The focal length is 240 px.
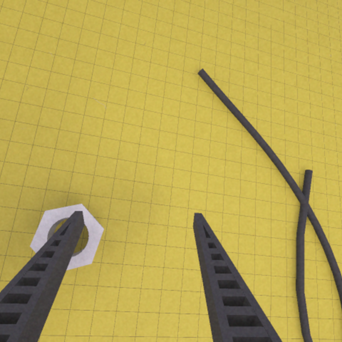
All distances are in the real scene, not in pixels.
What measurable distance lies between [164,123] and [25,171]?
0.375 ft

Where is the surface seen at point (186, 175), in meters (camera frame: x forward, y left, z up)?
(0.201, -0.013, -0.004)

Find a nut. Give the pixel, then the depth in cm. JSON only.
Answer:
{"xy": [60, 214], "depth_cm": 14.9}

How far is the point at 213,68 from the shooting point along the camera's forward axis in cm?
23.0

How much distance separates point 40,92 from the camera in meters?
0.180

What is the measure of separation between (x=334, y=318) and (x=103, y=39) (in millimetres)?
313

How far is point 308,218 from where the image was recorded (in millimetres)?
223

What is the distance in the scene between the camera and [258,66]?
0.247 meters

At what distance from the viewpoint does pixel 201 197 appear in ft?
0.657

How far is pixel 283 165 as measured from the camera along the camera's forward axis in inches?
8.78

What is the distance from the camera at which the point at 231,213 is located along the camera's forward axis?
20.5 centimetres

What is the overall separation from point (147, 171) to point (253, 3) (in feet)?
0.735

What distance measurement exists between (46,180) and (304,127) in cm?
24.4

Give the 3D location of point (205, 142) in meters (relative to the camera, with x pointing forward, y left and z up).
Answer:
(0.212, -0.030, 0.025)

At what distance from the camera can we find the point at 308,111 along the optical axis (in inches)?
9.96
